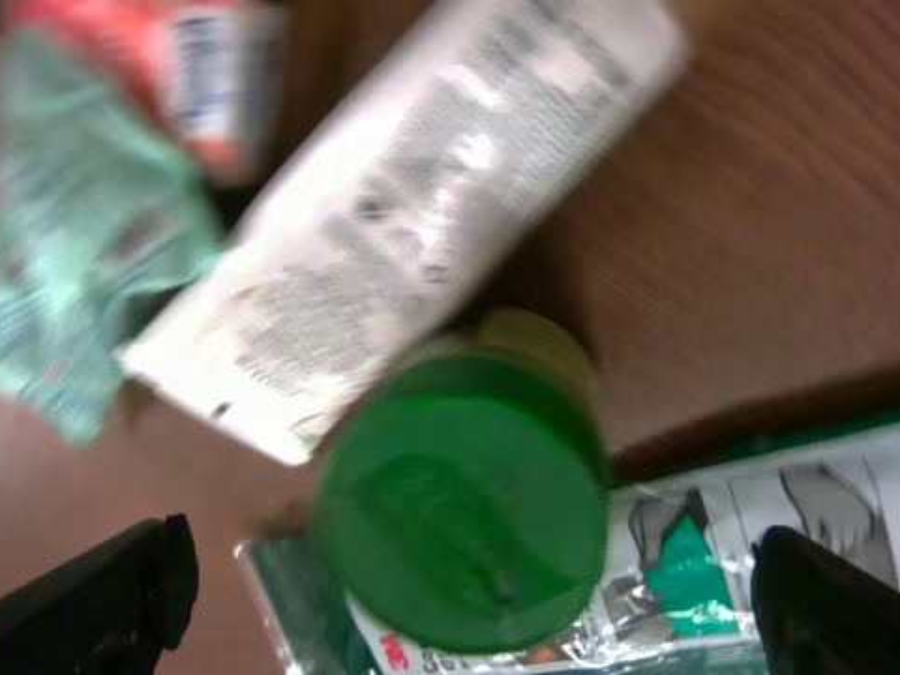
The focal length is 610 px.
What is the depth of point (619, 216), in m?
0.190
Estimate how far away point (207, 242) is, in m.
0.182
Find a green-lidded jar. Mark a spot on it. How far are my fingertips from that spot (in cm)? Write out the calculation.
Where the fingertips would meet: pixel (456, 559), depth ~ 9.5 cm
Green-lidded jar: pixel (460, 524), depth ~ 13.0 cm
Forward = object depth - fingertip depth = 13.0 - 9.5 = 3.5 cm
Right of the fingertips ~ 0.1 cm
Down from the fingertips ~ 0.6 cm
Straight-line distance = sqrt(forward**2 + right**2 + down**2) = sqrt(3.5**2 + 0.1**2 + 0.6**2) = 3.6 cm
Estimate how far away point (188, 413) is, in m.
0.239
